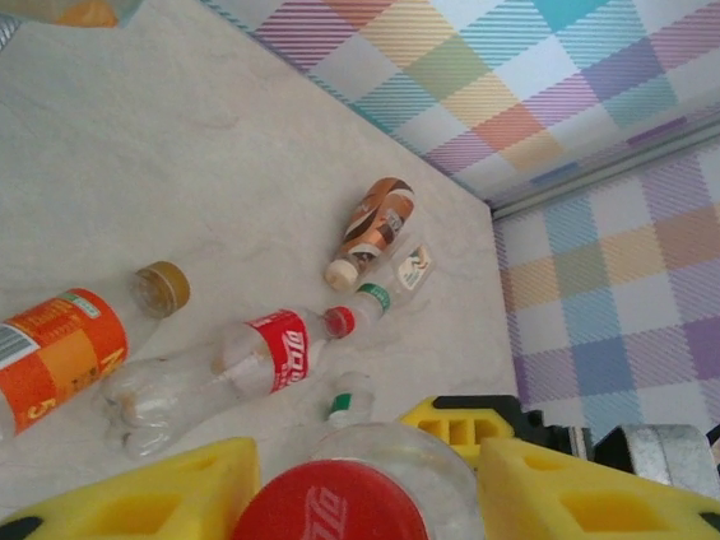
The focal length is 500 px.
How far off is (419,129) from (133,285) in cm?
54.1

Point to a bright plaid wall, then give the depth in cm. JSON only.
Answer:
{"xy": [576, 43], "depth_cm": 63.9}

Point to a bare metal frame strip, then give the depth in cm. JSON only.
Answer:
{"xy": [627, 159], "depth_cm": 84.9}

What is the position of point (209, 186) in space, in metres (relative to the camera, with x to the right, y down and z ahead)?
(-0.141, -0.078, 0.470)

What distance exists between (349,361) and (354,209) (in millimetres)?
196

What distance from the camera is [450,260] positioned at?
0.785 m

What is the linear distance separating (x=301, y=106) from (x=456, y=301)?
36.3 centimetres

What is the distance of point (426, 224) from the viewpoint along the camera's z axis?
755 millimetres

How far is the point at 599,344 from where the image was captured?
832 mm

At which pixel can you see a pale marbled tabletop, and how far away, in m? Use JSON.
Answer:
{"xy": [156, 145], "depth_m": 0.438}

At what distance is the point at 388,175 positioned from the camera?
2.350 feet

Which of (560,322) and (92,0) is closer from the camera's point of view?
(92,0)

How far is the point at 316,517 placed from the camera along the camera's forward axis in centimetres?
6.7

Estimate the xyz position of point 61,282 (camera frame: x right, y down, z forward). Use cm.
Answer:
(-20.7, 0.8, 34.7)

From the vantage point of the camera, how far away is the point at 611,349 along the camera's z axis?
2.684 feet

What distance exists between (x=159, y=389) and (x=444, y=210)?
1.874ft

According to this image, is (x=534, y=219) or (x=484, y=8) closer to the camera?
(x=484, y=8)

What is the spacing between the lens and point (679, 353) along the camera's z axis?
29.55 inches

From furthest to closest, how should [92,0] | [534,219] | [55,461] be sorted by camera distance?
[534,219]
[55,461]
[92,0]

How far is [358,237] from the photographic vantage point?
56.4 cm
